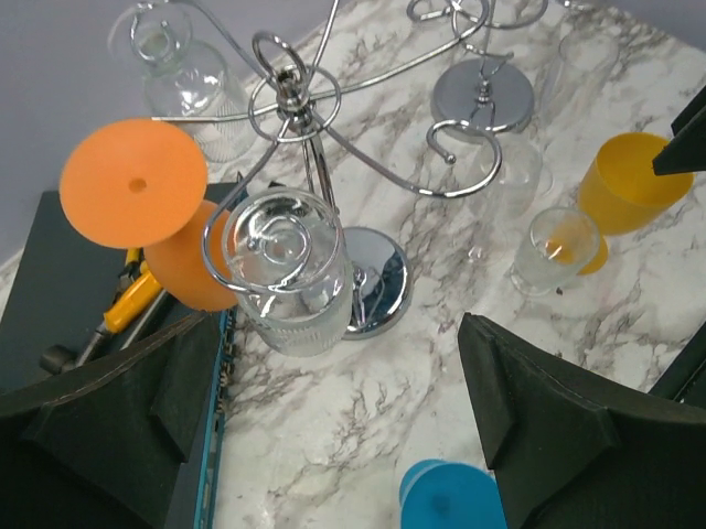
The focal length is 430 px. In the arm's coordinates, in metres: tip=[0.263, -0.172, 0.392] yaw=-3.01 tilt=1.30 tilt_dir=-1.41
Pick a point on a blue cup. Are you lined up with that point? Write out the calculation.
Blue cup: pixel (445, 495)
Where the gripper would land if lowered vertically: (381, 423)
Error right in the picture ≈ 0.051 m
Error up in the picture ≈ -0.064 m
Picture right, in the arm's axes = (cos(yaw), sin(yaw)) = (cos(-3.01), sin(-3.01)) = (-0.991, -0.131)
Picture up, in the arm's axes = (-sin(yaw), cos(yaw)) = (0.131, -0.991)
Move = error right × picture right + error up × picture up = 0.051 × (-0.991, -0.131) + (-0.064) × (0.131, -0.991) = (-0.059, 0.057) m
Goal = tip + move = (0.263, -0.172) + (-0.059, 0.057) = (0.204, -0.115) m
Length of the move = √((-0.059)² + 0.057²) = 0.082 m
Lined up (within 0.02 m)? 0.082 ≥ 0.02, so no
